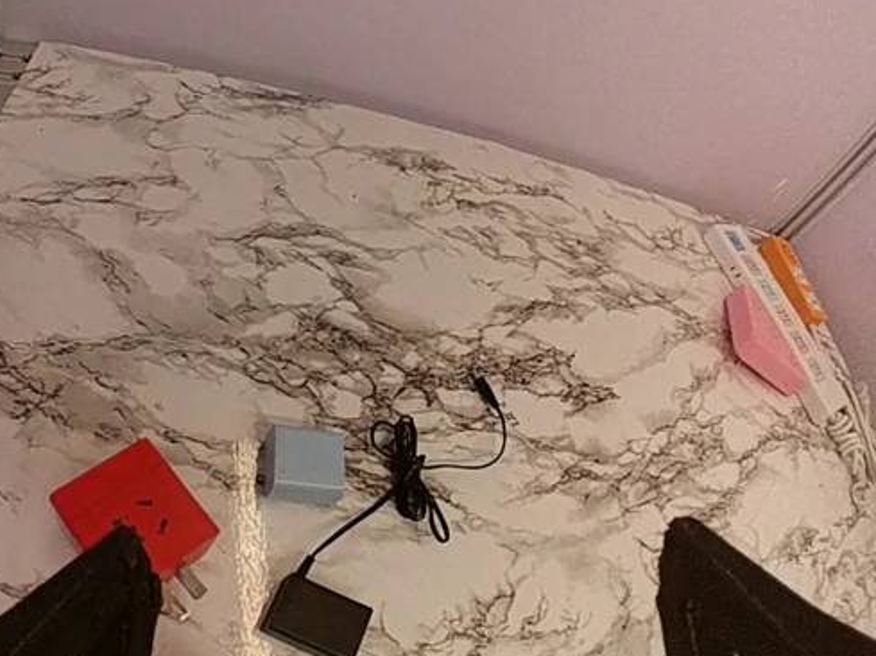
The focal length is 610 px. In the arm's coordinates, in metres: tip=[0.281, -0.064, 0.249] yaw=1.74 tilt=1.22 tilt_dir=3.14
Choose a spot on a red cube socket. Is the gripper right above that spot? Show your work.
Red cube socket: at (135, 490)
Where the gripper would land: (212, 650)
Error right in the image ≈ -0.052 m
Error up in the image ≈ 0.064 m
Image right, in the arm's axes = (cos(yaw), sin(yaw)) = (cos(1.74), sin(1.74)) = (-0.168, 0.986)
Image up, in the arm's axes = (-sin(yaw), cos(yaw)) = (-0.986, -0.168)
Move = error right × image right + error up × image up = -0.052 × (-0.168, 0.986) + 0.064 × (-0.986, -0.168) = (-0.054, -0.062) m
Goal = tip + move = (0.281, -0.064) + (-0.054, -0.062) = (0.227, -0.126) m
Length of the move = √((-0.054)² + (-0.062)²) = 0.082 m
Lined up (within 0.02 m)? 0.082 ≥ 0.02, so no
